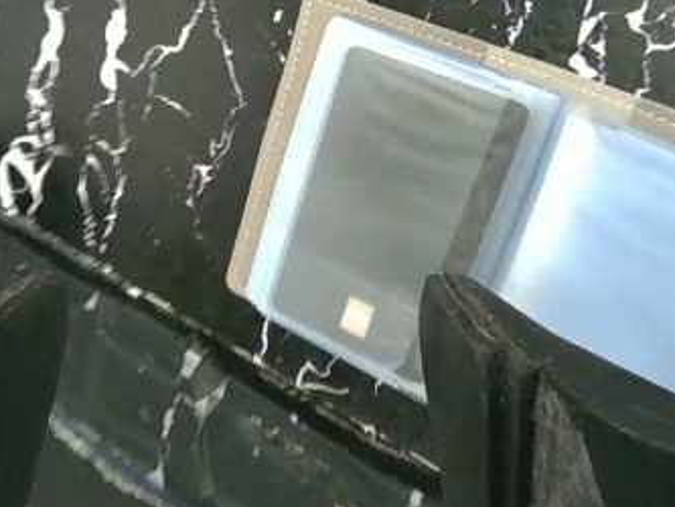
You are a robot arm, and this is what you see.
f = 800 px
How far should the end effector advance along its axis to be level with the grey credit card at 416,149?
around 67 mm
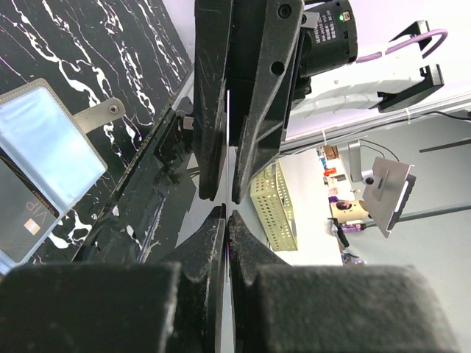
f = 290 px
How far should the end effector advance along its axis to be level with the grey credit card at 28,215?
around 34 mm
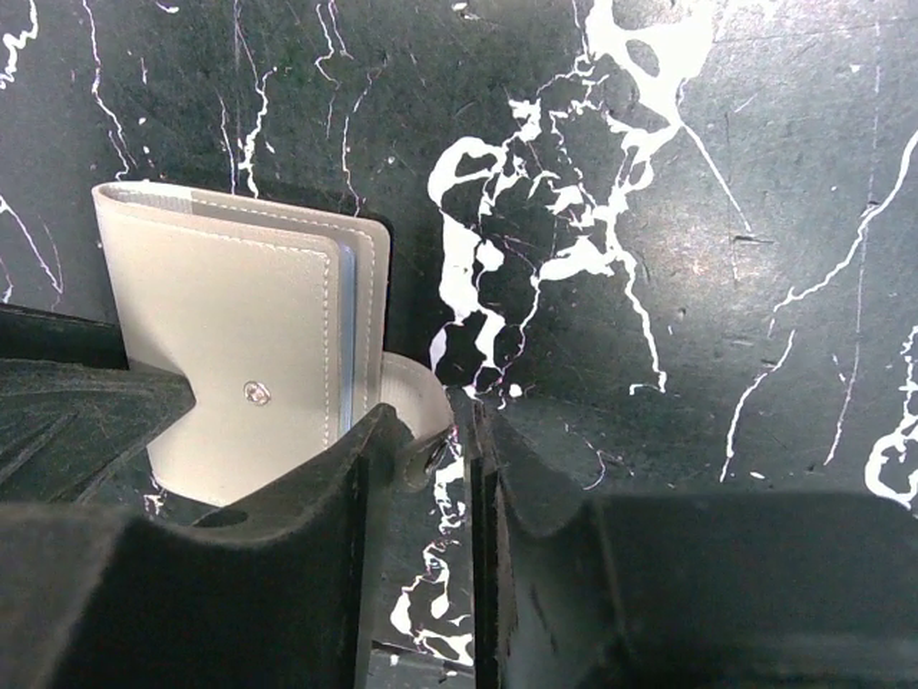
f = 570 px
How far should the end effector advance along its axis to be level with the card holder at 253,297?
around 26 mm
